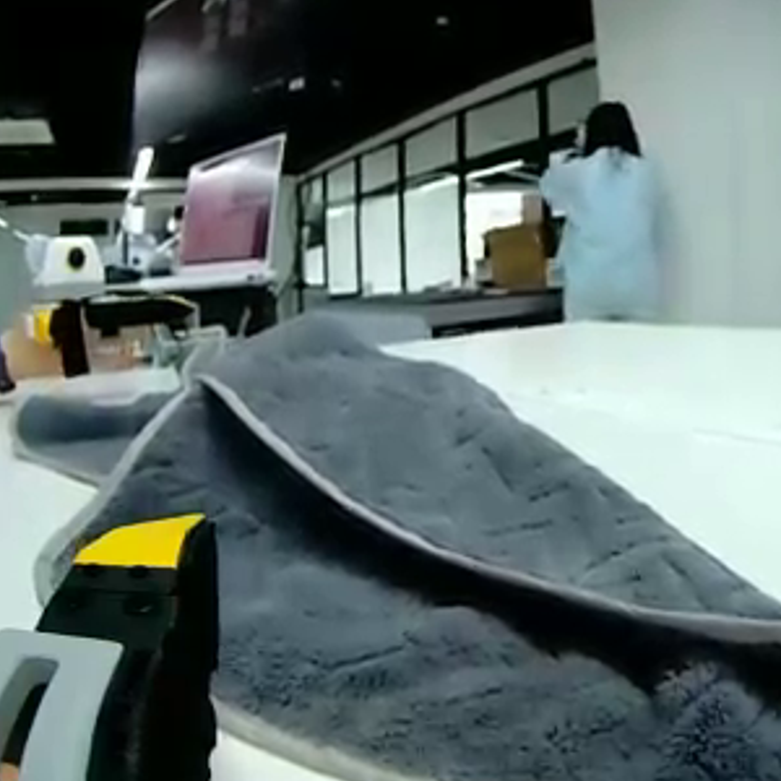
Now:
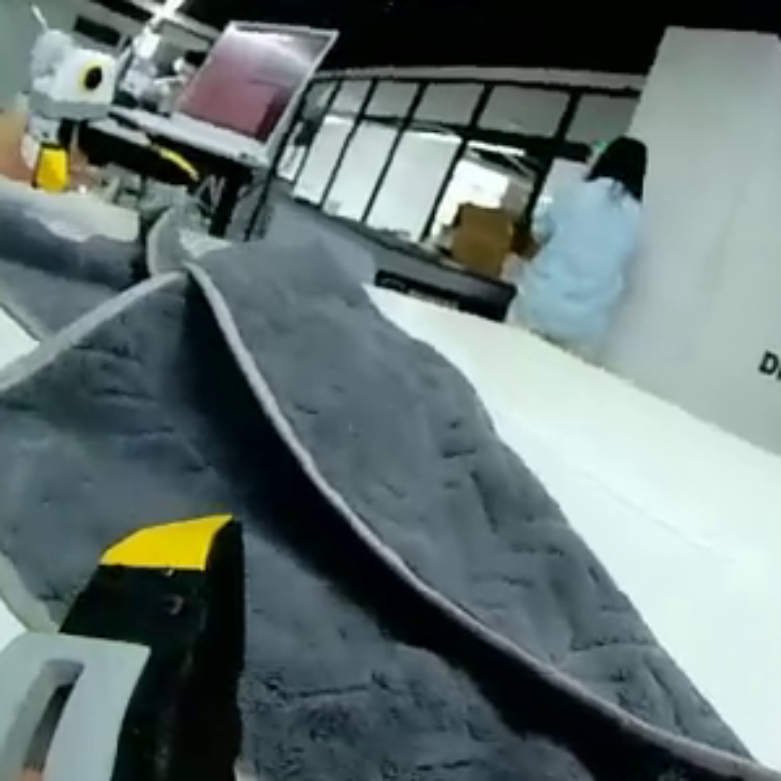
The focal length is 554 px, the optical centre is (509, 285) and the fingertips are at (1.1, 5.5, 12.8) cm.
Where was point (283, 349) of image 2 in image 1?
[292, 409]
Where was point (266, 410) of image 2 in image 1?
[289, 461]
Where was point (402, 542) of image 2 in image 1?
[423, 525]
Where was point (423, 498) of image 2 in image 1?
[442, 486]
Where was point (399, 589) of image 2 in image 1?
[423, 561]
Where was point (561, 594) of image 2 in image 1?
[580, 523]
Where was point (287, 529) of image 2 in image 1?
[335, 550]
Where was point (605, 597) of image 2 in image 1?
[620, 511]
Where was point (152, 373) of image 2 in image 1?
[196, 469]
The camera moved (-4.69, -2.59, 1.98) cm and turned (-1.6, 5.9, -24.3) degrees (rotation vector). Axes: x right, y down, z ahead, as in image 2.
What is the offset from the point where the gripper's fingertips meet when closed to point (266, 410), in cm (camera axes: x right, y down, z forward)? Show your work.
Same point in image 1: (289, 461)
Lens distortion: too large to triangulate
Depth ≈ 17.7 cm
Right of the camera ≈ -8.5 cm
Down from the camera ≈ 4.4 cm
Offset = (right, down, depth) - fingertips = (-8.5, 4.4, 17.7) - (1.1, 5.5, 12.8) = (-9.6, -1.1, 4.9) cm
Would the fingertips close on that exact spot? no
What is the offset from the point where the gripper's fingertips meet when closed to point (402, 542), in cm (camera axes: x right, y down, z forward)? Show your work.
Same point in image 1: (423, 525)
Lens distortion: large, but it has little effect on this depth
With the camera's turn undone = (423, 525) rotated by (1.6, -5.9, 24.3) degrees = (276, 445)
Disparity in x = 276 - 402 = -126 px
Pixels from centre = 276 - 509 = -233 px
Depth = (focal length * move right - pixels from centre * move ahead) / disparity = (554 * (-4.69) - (-233) * 1.98) / (-126) = (-2598.26 - (-461.34)) / (-126) = -2136.92 / (-126) = 17.0 cm
Right of the camera ≈ -3.6 cm
Down from the camera ≈ 8.7 cm
Offset = (right, down, depth) - fingertips = (-3.6, 8.7, 17.0) - (1.1, 5.5, 12.8) = (-4.7, 3.2, 4.2) cm
Would the fingertips close on that exact spot? no
